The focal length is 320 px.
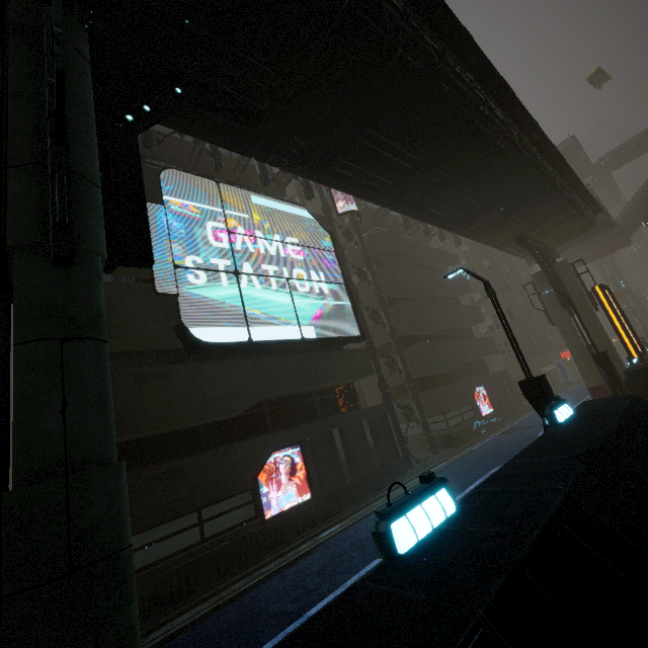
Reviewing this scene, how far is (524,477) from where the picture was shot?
14.4ft

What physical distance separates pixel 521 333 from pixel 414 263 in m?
14.5

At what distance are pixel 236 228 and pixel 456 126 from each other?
30.9 ft

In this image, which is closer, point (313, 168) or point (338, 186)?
point (313, 168)

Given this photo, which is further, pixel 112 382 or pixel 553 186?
pixel 553 186

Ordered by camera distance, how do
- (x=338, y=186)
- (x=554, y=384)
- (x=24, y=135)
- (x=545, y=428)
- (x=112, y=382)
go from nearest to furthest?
(x=24, y=135), (x=545, y=428), (x=112, y=382), (x=338, y=186), (x=554, y=384)

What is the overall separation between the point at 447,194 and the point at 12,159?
14.2 m

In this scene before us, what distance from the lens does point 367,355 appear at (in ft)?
56.3

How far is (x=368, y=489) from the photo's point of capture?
45.1 ft

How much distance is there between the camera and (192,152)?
16094 millimetres

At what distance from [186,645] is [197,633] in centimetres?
36

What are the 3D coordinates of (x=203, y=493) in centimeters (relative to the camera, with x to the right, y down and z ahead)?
(-370, 518, 990)

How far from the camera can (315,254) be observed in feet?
56.9

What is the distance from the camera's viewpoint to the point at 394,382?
22.1 m

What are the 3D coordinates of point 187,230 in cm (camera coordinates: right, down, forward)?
(-544, -374, 1295)

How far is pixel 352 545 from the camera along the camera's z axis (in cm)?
919

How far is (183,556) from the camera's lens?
9.01 metres

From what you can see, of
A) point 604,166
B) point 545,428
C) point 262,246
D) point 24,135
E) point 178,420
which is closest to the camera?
point 24,135

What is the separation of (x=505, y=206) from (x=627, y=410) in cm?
1255

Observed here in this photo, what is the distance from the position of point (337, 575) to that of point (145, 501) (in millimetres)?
5517

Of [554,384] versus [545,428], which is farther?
[554,384]

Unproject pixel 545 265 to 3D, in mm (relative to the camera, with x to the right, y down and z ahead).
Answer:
(14286, -3759, 20922)

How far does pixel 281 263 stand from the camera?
50.9ft
